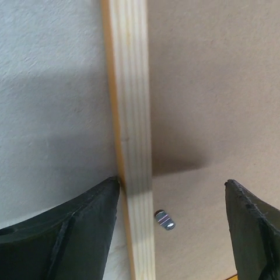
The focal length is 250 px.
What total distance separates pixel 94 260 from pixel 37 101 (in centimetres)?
7.3

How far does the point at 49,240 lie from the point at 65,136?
0.214ft

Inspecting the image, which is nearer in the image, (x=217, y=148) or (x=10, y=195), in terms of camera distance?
(x=10, y=195)

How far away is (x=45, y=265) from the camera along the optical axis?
0.07 meters

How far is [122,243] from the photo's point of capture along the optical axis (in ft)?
0.59

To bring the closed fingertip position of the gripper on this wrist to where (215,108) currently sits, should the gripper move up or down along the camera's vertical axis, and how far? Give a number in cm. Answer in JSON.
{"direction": "up", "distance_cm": 4.5}

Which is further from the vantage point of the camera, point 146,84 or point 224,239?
point 224,239

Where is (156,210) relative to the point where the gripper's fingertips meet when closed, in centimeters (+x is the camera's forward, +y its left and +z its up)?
(2.4, 0.8, -2.2)

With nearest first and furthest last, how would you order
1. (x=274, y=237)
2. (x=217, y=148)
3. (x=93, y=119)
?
(x=274, y=237) < (x=93, y=119) < (x=217, y=148)

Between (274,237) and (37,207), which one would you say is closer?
(274,237)

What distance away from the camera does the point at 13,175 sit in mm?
135

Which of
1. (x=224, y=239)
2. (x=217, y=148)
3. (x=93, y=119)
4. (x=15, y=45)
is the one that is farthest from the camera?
(x=224, y=239)

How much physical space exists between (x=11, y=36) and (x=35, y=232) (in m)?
0.07

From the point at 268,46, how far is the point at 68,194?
145 millimetres

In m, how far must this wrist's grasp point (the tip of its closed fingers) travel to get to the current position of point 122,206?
0.04

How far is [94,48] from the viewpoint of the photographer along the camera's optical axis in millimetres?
117

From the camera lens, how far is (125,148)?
5.28 inches

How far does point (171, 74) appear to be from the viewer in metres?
0.13

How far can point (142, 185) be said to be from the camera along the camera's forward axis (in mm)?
149

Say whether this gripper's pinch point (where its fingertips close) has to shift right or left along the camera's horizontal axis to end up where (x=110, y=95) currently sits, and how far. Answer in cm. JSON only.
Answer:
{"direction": "left", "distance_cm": 3.3}

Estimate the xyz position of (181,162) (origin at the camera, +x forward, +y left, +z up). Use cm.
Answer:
(16.0, -2.7, -1.5)

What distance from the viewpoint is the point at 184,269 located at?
0.22 meters

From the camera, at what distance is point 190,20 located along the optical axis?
0.388 feet

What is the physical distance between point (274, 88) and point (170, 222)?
119mm

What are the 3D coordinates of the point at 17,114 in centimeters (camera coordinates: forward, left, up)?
(12.2, 5.3, 1.1)

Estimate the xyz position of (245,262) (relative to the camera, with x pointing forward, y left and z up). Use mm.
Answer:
(95, -42, -50)

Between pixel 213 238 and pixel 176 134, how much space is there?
0.12 metres
